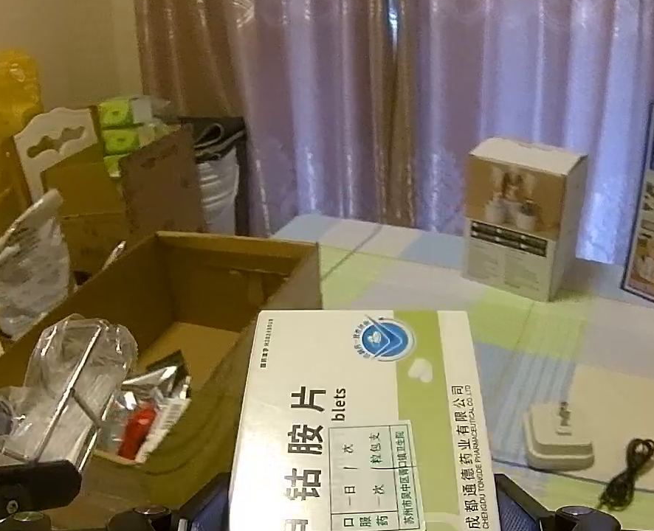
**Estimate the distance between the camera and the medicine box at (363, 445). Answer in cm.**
12.8 centimetres

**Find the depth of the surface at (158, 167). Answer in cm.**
142.0 centimetres

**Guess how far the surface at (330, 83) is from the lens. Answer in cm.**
169.8 centimetres

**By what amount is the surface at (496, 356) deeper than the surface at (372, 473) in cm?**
47.9 centimetres

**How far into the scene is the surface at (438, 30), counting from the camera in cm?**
149.8 centimetres

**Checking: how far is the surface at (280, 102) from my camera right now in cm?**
181.0 centimetres

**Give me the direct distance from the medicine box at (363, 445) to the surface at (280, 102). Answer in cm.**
179.3 centimetres

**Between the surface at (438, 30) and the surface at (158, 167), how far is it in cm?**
87.9 centimetres

